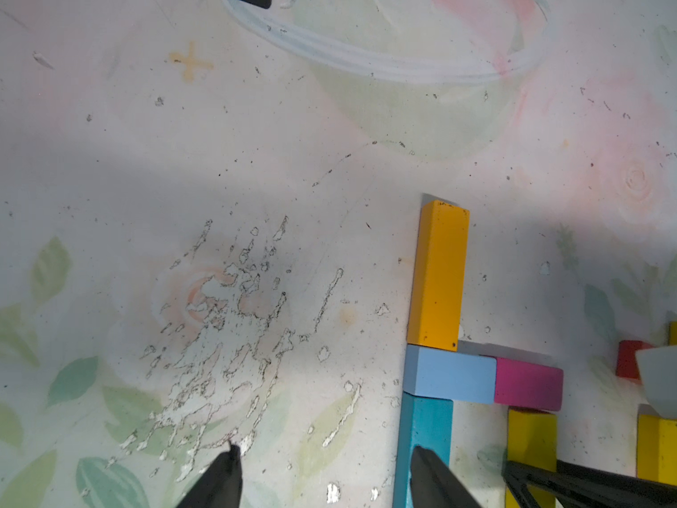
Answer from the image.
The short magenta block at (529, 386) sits 17.8 cm from the gripper's fingertips.
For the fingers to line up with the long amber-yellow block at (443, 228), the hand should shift 7.5 cm right.
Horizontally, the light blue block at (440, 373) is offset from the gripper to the right.
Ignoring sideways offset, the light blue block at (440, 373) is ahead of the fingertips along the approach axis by 8.0 cm.
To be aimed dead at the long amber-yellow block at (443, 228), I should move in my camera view up.
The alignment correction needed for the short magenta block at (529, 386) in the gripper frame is 13.9 cm right and 6.7 cm down.
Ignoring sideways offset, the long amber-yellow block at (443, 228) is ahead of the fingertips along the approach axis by 12.6 cm.
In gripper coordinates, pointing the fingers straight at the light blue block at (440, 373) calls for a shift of 7.1 cm right and 4.7 cm down.
